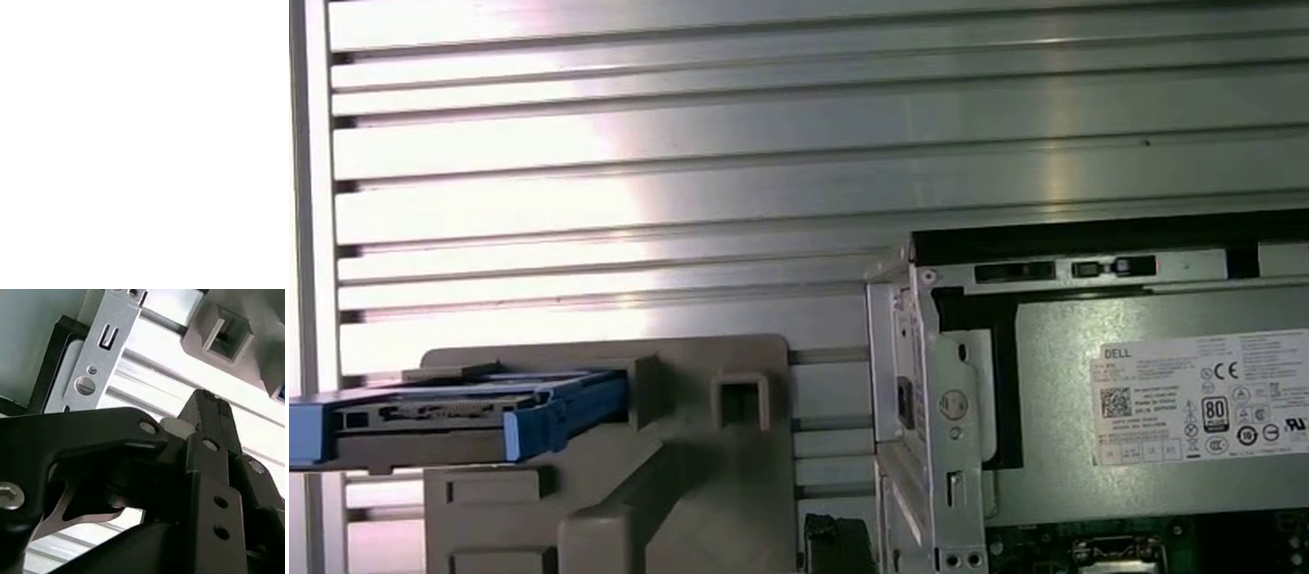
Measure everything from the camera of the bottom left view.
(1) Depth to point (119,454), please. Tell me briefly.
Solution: Maybe 10.6 cm.
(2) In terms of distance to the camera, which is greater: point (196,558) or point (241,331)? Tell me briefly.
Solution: Point (241,331).
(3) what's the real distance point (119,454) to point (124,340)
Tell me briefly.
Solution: My estimate is 9.1 cm.
